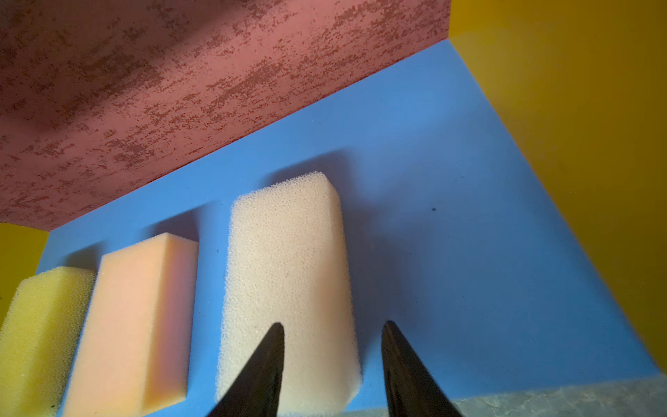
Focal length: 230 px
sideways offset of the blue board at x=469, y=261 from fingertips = right by 2.9 inches
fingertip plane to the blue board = 1.3 inches
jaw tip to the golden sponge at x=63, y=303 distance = 10.1 inches
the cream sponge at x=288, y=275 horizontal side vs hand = left
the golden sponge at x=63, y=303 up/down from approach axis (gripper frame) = down by 3.0 inches
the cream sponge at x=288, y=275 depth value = 4.9 inches
